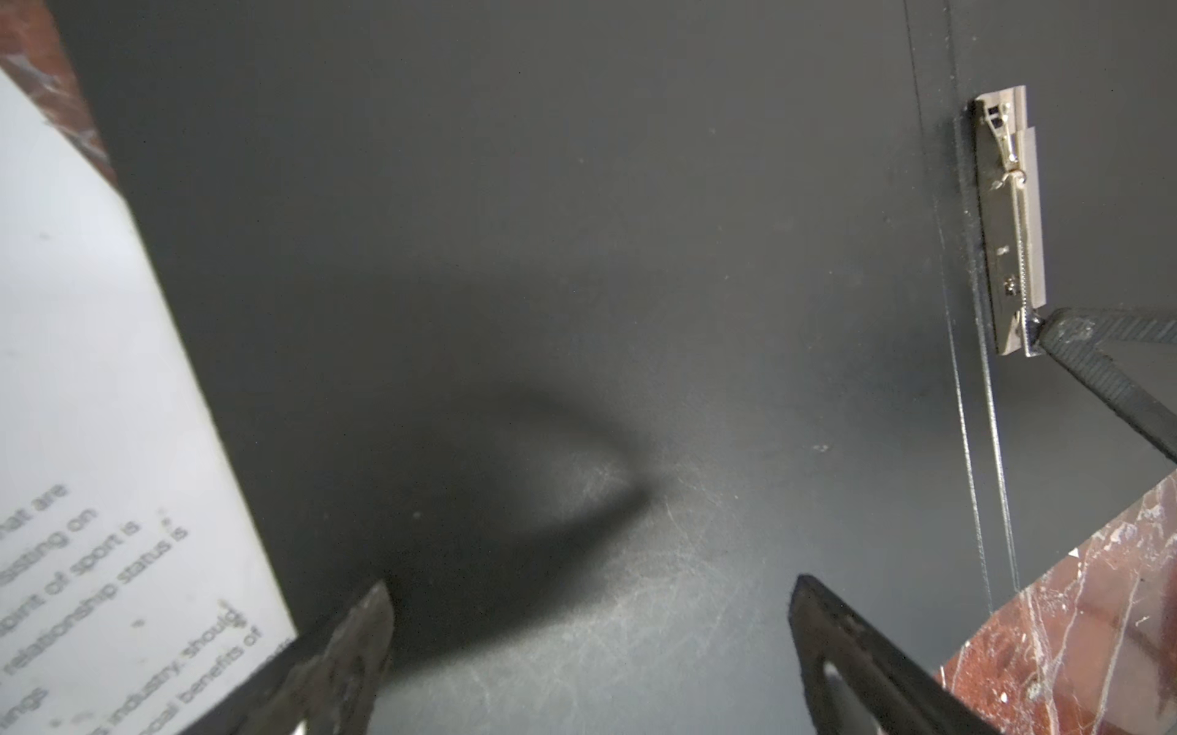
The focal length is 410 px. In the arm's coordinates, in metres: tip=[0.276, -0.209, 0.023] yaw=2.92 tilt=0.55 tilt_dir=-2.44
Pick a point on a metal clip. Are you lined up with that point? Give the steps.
Metal clip: pixel (1007, 151)
Where the gripper would land: (558, 563)
Gap right in the picture ≈ 0.182 m
Gap up in the picture ≈ 0.127 m
Picture right, in the arm's axes = (cos(yaw), sin(yaw)) = (cos(2.92), sin(2.92)) = (-0.976, 0.220)
Picture up, in the arm's axes = (-sin(yaw), cos(yaw)) = (-0.220, -0.976)
Move = gap right × picture right + gap up × picture up = 0.182 × (-0.976, 0.220) + 0.127 × (-0.220, -0.976) = (-0.206, -0.084) m
Target = tip + move = (0.276, -0.209) + (-0.206, -0.084) = (0.070, -0.293) m
Distance to move = √((-0.206)² + (-0.084)²) = 0.222 m
Lined up (within 0.02 m)? 0.222 ≥ 0.02, so no
